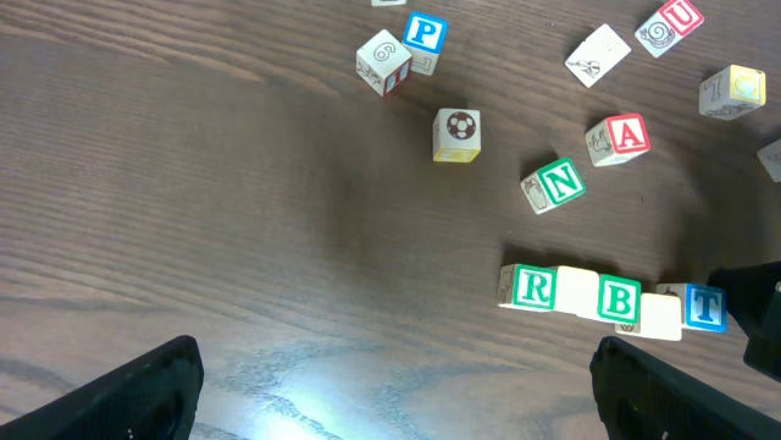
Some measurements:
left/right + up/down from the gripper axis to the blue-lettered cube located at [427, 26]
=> 2.6 cm to the right / 7.2 cm up
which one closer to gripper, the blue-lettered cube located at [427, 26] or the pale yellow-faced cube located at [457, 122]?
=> The pale yellow-faced cube
